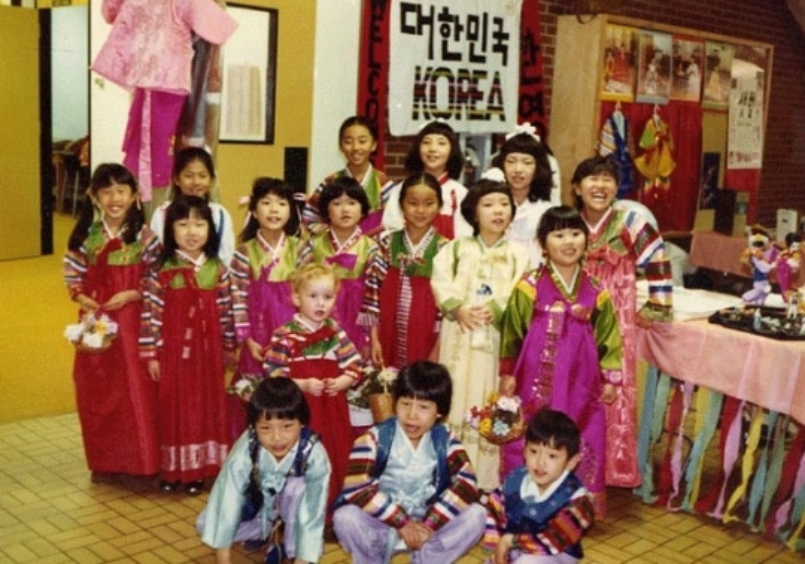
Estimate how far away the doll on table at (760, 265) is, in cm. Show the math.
Endpoints: (764, 228), (746, 304)
Actual size ≈ 32.8 cm
Size in the image = √((764 - 746)² + (304 - 228)²) = 78 px
Focal length ≈ 990 px
Depth = focal length · actual size / size in the image = 990 · 32.8 / 78 = 416.3 cm
